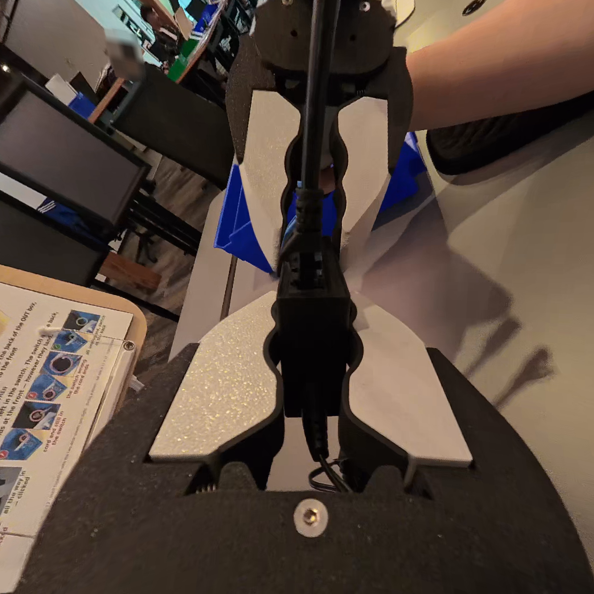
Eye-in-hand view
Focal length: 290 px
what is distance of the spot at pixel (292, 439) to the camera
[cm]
31.8 cm
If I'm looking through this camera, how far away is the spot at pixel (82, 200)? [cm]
82.3 cm
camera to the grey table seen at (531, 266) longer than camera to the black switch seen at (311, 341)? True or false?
True
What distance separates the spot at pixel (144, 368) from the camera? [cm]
245.3 cm
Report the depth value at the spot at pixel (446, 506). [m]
0.051 m
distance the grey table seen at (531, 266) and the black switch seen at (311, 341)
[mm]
251 mm
